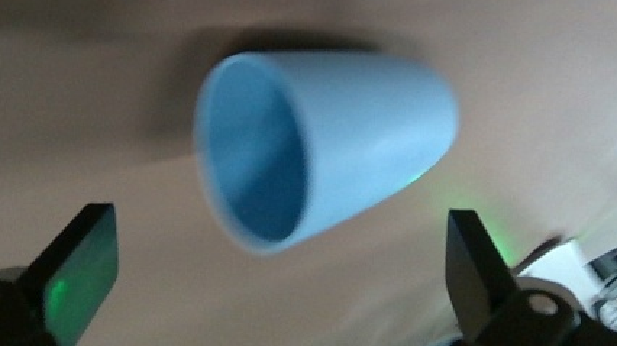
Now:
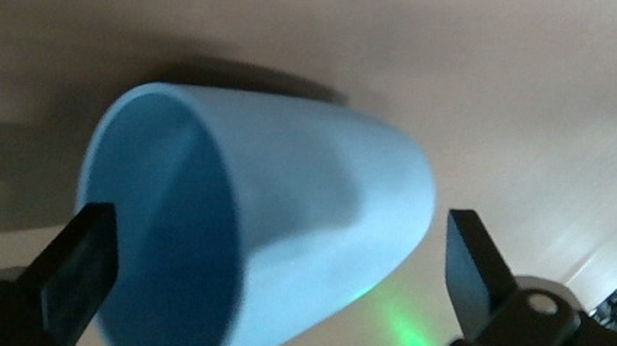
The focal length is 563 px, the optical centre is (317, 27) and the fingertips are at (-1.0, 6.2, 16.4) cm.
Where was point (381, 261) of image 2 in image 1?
[421, 160]
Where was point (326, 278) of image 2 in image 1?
[380, 171]
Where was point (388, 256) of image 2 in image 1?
[421, 161]
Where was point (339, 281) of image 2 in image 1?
[392, 172]
